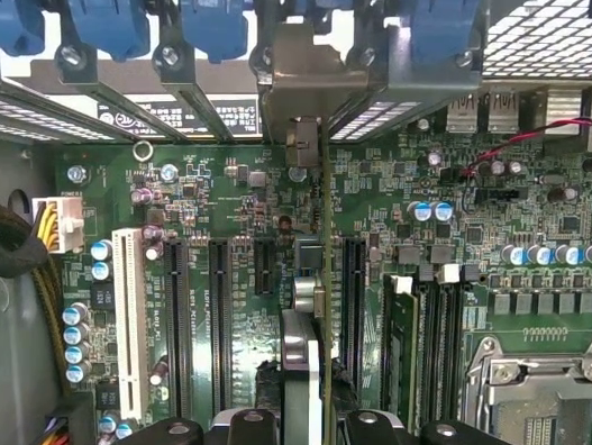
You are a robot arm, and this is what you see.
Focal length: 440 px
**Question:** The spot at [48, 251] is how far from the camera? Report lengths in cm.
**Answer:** 17.0cm

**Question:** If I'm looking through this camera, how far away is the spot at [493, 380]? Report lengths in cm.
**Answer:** 21.1cm

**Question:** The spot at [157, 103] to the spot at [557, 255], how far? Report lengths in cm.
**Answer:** 19.8cm

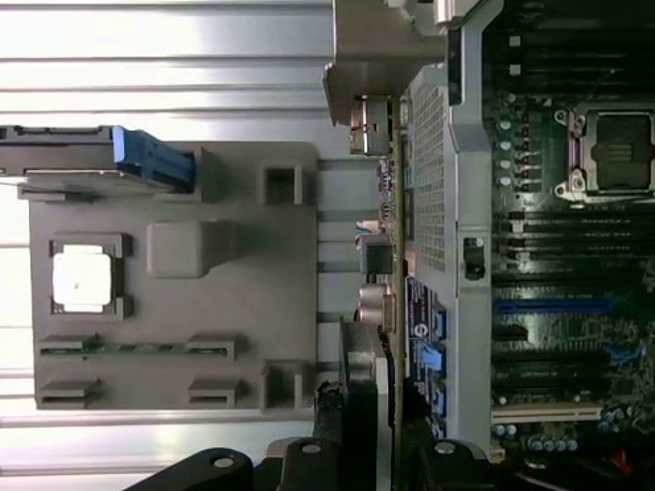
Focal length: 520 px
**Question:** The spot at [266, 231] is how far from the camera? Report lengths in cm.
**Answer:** 40.2cm

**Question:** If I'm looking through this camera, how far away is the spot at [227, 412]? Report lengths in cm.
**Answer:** 41.2cm

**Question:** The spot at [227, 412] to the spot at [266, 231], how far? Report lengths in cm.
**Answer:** 14.7cm

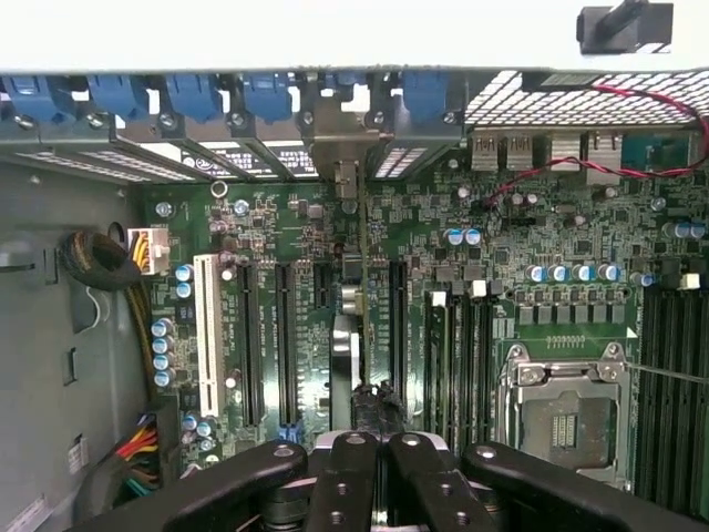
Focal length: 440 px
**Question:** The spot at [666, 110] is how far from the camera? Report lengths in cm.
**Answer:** 17.5cm

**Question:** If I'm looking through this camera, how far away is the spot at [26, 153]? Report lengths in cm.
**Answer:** 13.7cm

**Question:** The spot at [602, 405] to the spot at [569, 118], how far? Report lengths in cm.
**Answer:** 16.2cm

